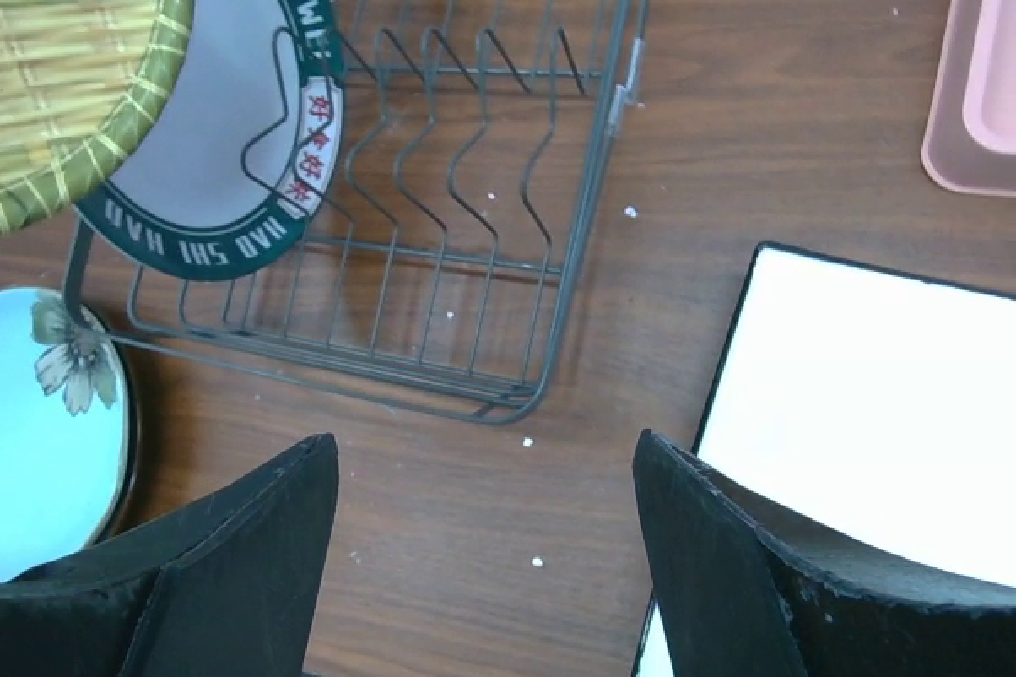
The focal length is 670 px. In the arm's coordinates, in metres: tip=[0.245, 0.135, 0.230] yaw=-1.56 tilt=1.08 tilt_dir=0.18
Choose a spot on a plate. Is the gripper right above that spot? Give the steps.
Plate: at (223, 188)
Going straight down, the gripper lands at: (612, 471)
Error right in the image ≈ -0.184 m
Error up in the image ≈ 0.145 m
Image right, in the arm's axes = (cos(yaw), sin(yaw)) = (cos(-1.56), sin(-1.56)) = (0.011, -1.000)
Image up, in the arm's axes = (-sin(yaw), cos(yaw)) = (1.000, 0.011)
Move = error right × image right + error up × image up = -0.184 × (0.011, -1.000) + 0.145 × (1.000, 0.011) = (0.143, 0.186) m
Goal = tip + move = (0.245, 0.135) + (0.143, 0.186) = (0.388, 0.321) m
Distance to move = √(0.143² + 0.186²) = 0.235 m
Lined up (within 0.02 m)? 0.235 ≥ 0.02, so no
